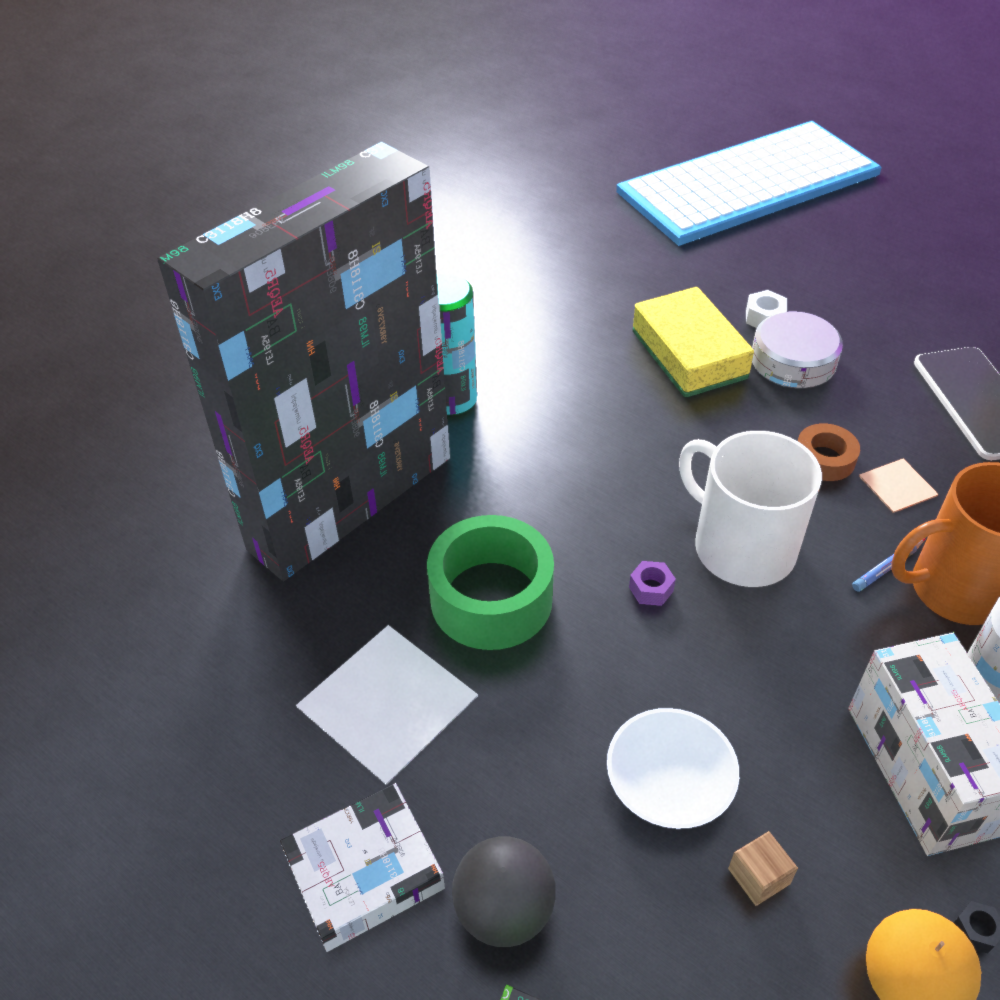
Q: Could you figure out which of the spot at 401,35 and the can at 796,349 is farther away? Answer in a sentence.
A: The spot at 401,35 sits farther back.
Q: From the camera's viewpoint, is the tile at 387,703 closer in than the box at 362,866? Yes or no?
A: no
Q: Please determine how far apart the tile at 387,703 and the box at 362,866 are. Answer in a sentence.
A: My estimate is 14.0 cm.
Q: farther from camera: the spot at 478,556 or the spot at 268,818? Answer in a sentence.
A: The farther one is the spot at 478,556.
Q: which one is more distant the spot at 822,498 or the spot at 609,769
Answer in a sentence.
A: The spot at 822,498 lies farther out.
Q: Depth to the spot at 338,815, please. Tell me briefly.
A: Depth: 71.7 cm.
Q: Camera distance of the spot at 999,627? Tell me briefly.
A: Roughly 74.6 cm from the viewpoint.
